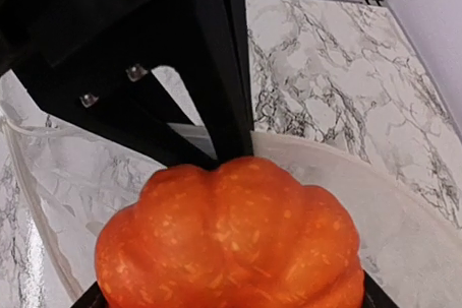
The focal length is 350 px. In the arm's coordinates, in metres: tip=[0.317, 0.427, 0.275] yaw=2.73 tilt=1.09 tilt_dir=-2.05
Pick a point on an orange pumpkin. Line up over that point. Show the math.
Orange pumpkin: pixel (227, 260)
Going straight down, the gripper lands at: (222, 297)
Gap right in the image ≈ -0.002 m
Gap up in the image ≈ 0.005 m
Image right, in the arm's axes = (cos(yaw), sin(yaw)) = (cos(2.73), sin(2.73)) = (-0.916, 0.400)
Image up, in the arm's axes = (-sin(yaw), cos(yaw)) = (-0.400, -0.916)
Move = gap right × image right + gap up × image up = -0.002 × (-0.916, 0.400) + 0.005 × (-0.400, -0.916) = (0.000, -0.005) m
New position = tip + move = (0.317, 0.427) + (0.000, -0.005) = (0.317, 0.422) m
Distance to move = √(0.000² + (-0.005)²) = 0.005 m
Lined up to begin with (within 0.02 m)? 0.005 < 0.02, so yes
